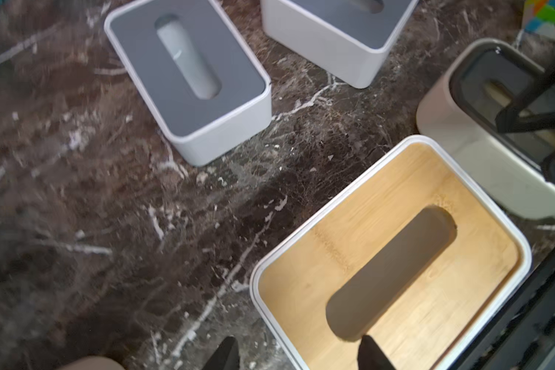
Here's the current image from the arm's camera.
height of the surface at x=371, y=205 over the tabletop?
It's 11.8 centimetres up.
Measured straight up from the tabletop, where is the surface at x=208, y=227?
It's 0.0 centimetres up.
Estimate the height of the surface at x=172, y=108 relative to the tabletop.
It's 5.8 centimetres up.
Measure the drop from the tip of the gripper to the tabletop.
The tips are 18.5 centimetres up.
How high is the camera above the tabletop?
The camera is at 29.0 centimetres.
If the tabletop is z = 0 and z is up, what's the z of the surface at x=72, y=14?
It's 0.0 centimetres up.
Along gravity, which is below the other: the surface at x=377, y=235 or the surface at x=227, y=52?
The surface at x=227, y=52 is lower.
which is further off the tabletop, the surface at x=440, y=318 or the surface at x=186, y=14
The surface at x=440, y=318 is higher.
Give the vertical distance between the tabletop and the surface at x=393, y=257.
Its height is 11.8 centimetres.
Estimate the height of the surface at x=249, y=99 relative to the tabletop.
It's 5.6 centimetres up.
